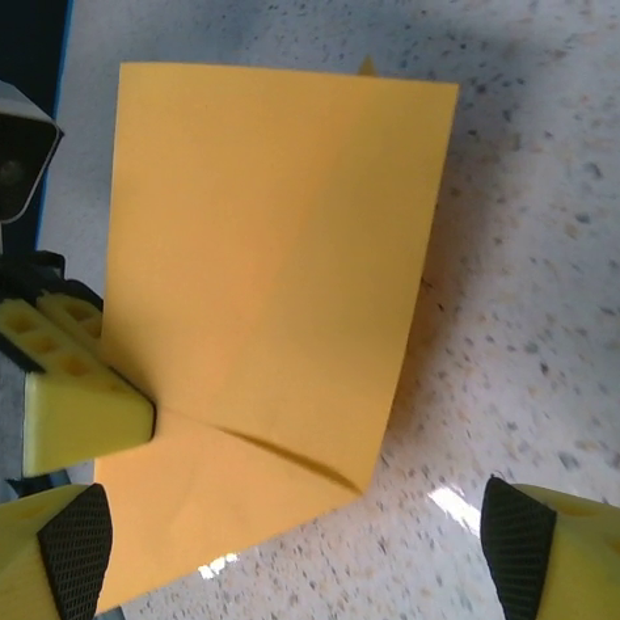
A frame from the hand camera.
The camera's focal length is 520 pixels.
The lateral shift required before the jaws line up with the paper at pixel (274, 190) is 0.5 centimeters left.
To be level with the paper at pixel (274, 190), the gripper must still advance 6.6 centimeters.
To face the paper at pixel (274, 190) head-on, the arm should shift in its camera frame up.
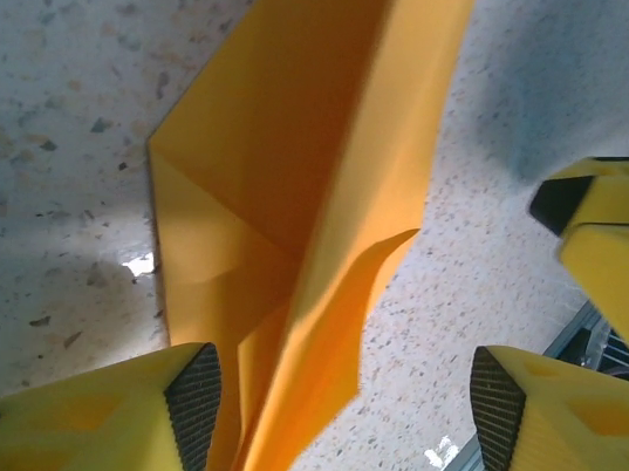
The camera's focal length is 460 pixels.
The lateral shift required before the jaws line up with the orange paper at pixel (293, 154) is 1.2 centimeters left.
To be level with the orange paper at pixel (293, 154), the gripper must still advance 3.3 centimeters.
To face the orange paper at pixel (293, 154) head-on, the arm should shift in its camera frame up.
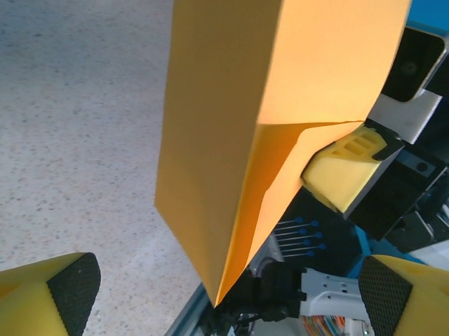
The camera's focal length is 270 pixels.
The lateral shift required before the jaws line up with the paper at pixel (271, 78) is 1.4 centimeters right.
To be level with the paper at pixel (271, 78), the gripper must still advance 2.9 centimeters.
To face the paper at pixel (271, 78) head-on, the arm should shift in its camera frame up.
